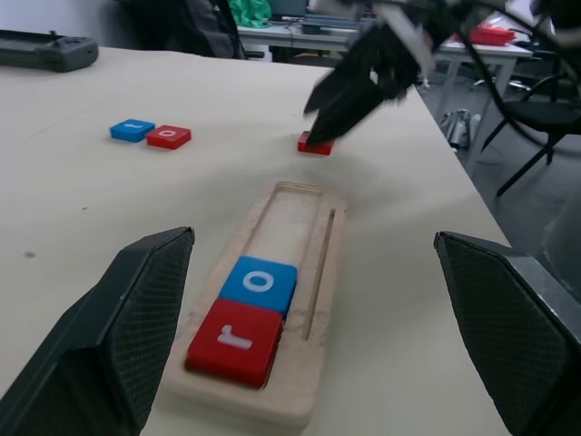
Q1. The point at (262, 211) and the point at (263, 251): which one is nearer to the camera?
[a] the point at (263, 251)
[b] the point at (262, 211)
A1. a

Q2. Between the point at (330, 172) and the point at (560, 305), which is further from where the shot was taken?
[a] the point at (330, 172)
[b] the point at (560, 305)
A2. a

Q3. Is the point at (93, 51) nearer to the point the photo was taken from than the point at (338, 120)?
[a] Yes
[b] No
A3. b

